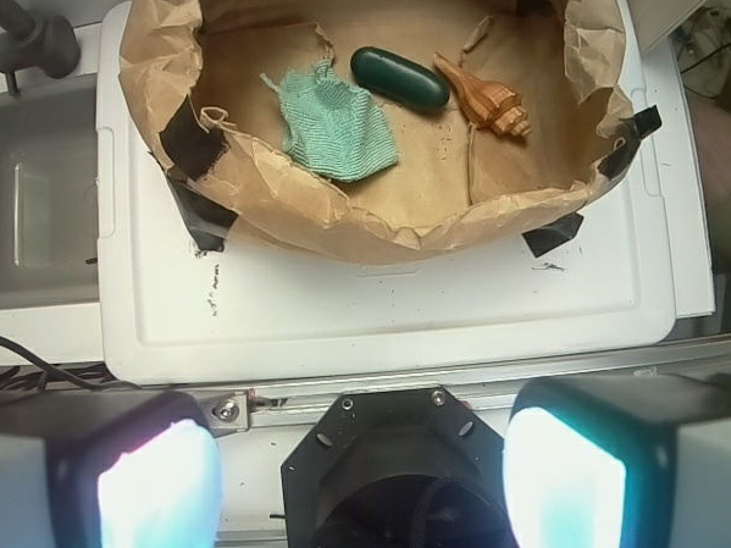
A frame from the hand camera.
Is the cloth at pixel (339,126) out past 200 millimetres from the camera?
Yep.
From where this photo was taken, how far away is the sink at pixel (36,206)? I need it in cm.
35.4
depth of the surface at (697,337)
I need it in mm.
289
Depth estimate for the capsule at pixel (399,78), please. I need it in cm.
27.4
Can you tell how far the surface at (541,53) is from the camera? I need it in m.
0.282
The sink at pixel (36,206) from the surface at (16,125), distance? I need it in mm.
77
